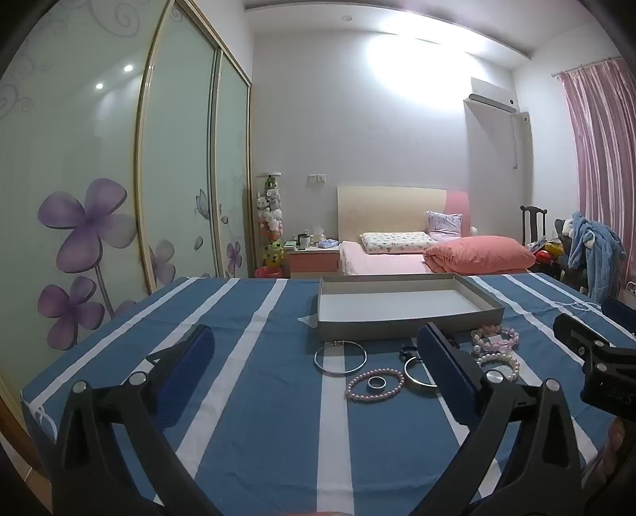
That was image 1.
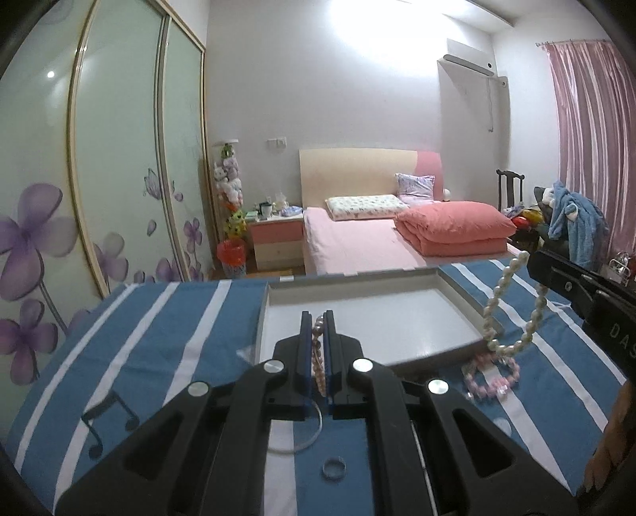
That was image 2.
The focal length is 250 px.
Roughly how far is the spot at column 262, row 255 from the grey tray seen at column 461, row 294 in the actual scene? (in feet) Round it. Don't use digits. six feet
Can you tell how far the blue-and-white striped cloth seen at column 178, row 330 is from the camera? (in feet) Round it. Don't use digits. one foot
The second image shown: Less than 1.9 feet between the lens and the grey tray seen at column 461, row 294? yep
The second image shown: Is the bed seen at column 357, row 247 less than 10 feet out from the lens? yep
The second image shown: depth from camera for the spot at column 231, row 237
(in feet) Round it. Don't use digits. seven feet
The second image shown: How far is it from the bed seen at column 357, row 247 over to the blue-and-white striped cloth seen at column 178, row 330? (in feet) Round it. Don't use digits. four feet
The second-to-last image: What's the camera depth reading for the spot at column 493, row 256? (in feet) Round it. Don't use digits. four feet
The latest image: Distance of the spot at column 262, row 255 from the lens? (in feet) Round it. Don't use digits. seven feet
